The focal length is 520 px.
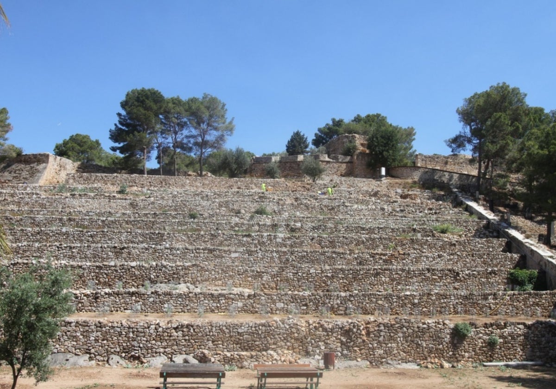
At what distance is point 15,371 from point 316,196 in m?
19.7

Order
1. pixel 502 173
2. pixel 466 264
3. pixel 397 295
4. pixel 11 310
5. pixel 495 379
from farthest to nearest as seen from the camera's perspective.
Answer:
1. pixel 502 173
2. pixel 466 264
3. pixel 397 295
4. pixel 495 379
5. pixel 11 310

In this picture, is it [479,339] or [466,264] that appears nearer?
[479,339]

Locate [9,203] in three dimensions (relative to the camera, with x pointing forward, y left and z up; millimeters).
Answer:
(24625, 12751, -452)

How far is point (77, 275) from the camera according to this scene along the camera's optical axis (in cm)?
1667

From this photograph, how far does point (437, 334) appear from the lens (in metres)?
14.9

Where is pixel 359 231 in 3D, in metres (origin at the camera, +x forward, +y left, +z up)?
(23.03, -3.64, -1.64)

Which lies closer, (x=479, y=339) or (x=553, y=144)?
(x=479, y=339)

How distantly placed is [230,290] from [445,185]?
2226 cm

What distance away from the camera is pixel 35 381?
1206 cm

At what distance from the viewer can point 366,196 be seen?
30531 millimetres

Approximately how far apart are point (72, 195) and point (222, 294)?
14.3 metres

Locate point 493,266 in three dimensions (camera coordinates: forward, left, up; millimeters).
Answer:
(20469, -8529, -2831)

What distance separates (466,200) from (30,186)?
2435 centimetres

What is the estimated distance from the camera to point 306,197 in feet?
94.6

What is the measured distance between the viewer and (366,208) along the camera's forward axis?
26.7 metres

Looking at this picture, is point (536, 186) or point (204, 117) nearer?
point (536, 186)

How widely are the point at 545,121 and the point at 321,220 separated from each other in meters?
25.1

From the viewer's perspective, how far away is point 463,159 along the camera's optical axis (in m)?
44.4

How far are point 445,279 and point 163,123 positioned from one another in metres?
27.6

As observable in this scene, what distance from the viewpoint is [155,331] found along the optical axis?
45.2 feet

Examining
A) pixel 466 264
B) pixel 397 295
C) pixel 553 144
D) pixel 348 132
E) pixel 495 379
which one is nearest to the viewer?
pixel 495 379

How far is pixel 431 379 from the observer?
13414mm
